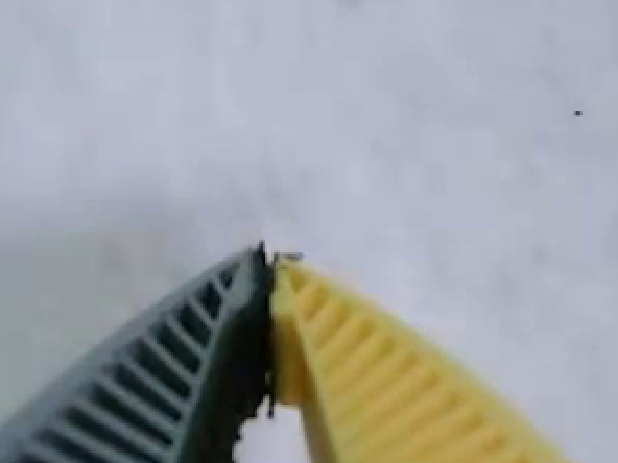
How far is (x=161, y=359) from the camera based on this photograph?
4.30 inches

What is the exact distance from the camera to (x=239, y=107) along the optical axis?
14.5 cm

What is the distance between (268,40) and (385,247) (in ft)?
0.121

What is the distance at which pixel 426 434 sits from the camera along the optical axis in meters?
0.101

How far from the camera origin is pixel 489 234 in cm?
14.3

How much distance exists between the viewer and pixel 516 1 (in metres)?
0.144

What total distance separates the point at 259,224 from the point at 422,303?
2.7cm

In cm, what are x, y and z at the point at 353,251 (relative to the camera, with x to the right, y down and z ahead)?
(0.7, 0.3, 14.4)

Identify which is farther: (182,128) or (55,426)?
(182,128)

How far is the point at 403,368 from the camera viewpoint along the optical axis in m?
0.110

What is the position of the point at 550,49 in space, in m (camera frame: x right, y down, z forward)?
(0.038, -0.028, 0.144)

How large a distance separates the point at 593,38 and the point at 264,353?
70 mm

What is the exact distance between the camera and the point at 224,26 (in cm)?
14.6

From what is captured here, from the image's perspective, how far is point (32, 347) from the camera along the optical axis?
5.69 inches

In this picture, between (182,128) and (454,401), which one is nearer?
(454,401)

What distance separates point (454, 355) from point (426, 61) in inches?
1.76

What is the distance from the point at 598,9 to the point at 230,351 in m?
0.079

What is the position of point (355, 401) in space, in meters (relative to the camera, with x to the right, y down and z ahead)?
(0.005, 0.018, 0.106)

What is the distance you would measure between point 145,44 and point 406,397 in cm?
7.2

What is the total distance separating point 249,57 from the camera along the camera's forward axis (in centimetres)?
14.5
